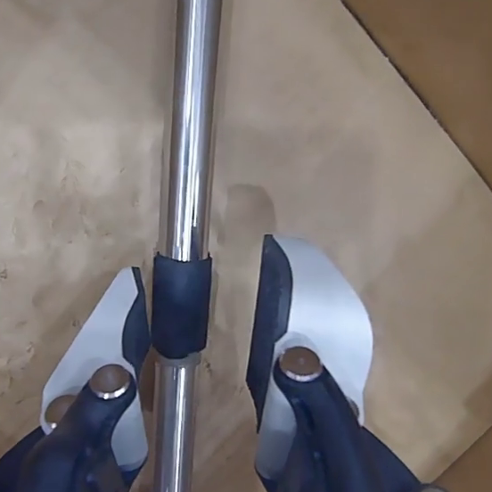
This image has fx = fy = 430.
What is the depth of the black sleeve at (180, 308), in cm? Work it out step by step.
Physical size ~ 3.4 cm
Opposite edges: (177, 359), (183, 261)
Apparent size = sqrt((183 - 177)**2 + (359 - 261)**2) = 98 px
Depth = focal length * physical size / apparent size = 430 * 3.4 / 98 = 14.9 cm
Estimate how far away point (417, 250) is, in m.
0.167
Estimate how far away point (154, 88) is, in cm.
14.4
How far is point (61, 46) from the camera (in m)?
0.135
